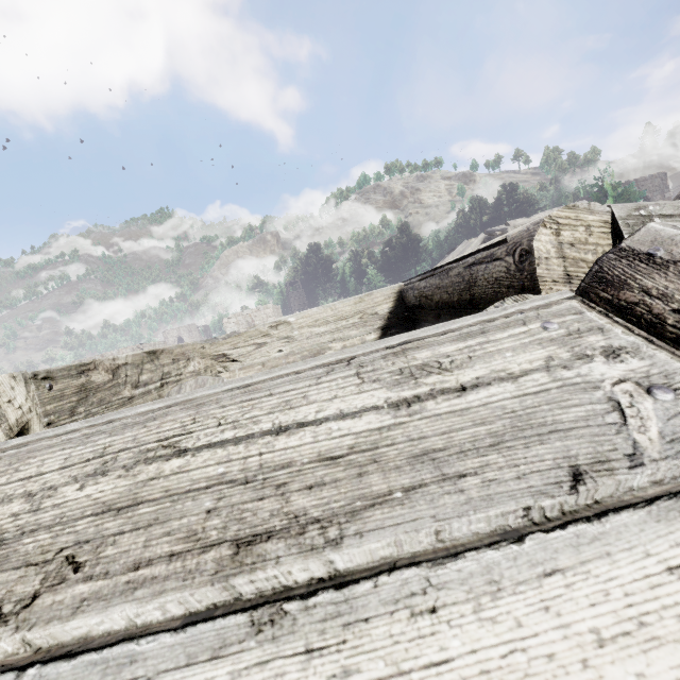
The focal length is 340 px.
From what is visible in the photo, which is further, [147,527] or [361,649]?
[147,527]

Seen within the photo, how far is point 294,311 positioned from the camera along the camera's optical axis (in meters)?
72.4

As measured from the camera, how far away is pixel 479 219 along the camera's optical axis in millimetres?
70938

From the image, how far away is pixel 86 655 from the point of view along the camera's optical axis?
0.55 m

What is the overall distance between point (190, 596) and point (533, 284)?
1.34m

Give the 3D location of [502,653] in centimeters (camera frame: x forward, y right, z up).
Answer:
(44, 21, -41)

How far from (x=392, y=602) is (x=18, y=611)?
27.3 inches

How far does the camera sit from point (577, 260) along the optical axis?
1213 mm

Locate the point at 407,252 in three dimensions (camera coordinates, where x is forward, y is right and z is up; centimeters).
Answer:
(6169, 1224, 1590)

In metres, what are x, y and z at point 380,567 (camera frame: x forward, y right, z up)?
(0.55, 0.07, -0.37)

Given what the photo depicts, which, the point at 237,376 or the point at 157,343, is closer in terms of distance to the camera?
the point at 237,376

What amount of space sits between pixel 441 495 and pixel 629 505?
0.29m

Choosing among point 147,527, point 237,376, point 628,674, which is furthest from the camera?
point 237,376

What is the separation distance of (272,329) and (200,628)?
306cm

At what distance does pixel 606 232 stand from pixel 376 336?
2.38 meters

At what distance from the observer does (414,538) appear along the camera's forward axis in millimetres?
579

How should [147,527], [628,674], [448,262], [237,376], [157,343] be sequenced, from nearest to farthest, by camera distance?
[628,674]
[147,527]
[448,262]
[237,376]
[157,343]

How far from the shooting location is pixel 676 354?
766 mm

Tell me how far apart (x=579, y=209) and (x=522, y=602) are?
4.08 ft

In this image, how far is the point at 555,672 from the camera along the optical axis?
42 cm

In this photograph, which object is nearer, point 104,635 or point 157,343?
point 104,635

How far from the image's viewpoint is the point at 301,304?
240 ft

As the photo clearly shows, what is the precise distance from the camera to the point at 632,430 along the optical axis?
646mm
